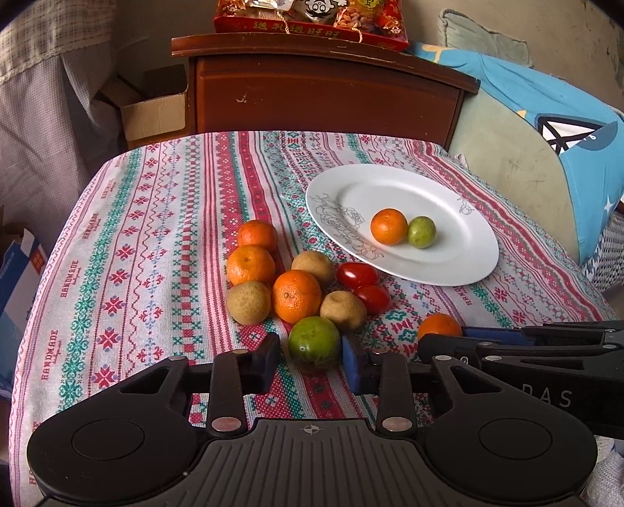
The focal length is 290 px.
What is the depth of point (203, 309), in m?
0.18
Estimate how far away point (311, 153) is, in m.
0.37
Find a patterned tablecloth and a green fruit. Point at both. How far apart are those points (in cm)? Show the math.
Patterned tablecloth: at (148, 242), depth ≈ 22.0 cm
Green fruit: at (314, 340), depth ≈ 14.9 cm
Difference across the image ≈ 15.3 cm
Depth difference = 22.0 − 14.9 = 7.1 cm
Total distance = √(difference across the image² + depth difference²) = √(15.3² + 7.1²) = 16.9 cm
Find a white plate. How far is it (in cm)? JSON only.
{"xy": [460, 250], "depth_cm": 25.7}
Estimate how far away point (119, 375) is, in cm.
13.6
